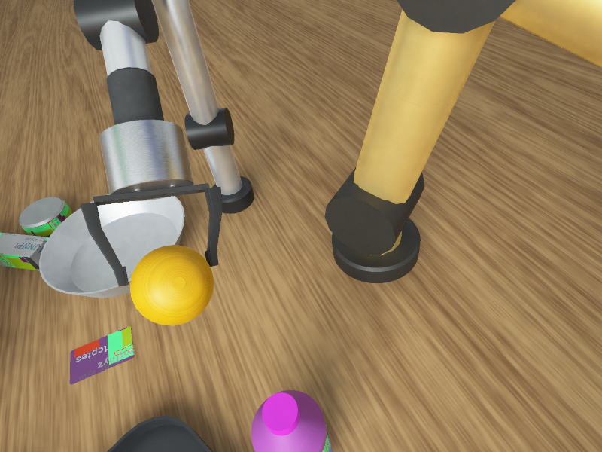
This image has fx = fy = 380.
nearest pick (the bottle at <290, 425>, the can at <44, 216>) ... the bottle
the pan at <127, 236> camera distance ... 69.4 cm
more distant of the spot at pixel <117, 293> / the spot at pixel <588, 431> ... the spot at pixel <117, 293>
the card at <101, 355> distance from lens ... 53.5 cm
